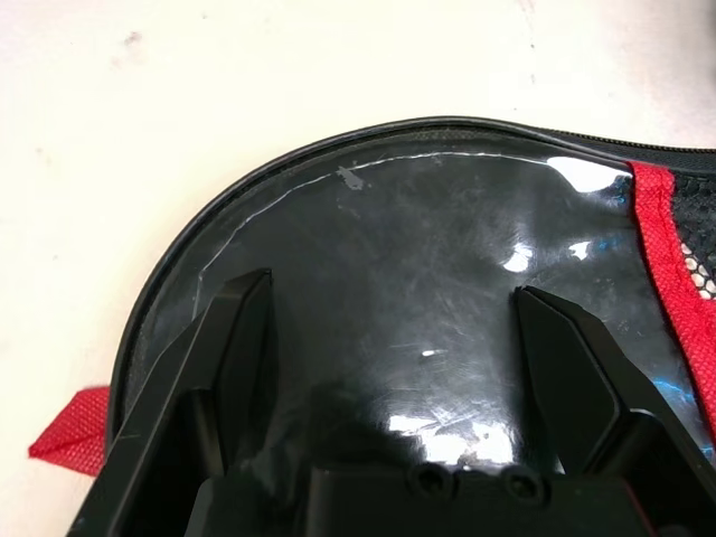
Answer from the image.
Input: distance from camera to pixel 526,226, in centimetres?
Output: About 14.0 centimetres from the camera.
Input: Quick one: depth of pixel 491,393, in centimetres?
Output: Looks like 12.7 centimetres.
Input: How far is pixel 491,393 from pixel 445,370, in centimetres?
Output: The distance is about 1.4 centimetres.
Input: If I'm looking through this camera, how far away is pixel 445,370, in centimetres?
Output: I'd say 12.8 centimetres.
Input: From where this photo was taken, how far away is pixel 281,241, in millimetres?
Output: Roughly 140 millimetres.
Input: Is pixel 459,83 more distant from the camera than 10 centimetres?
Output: Yes.
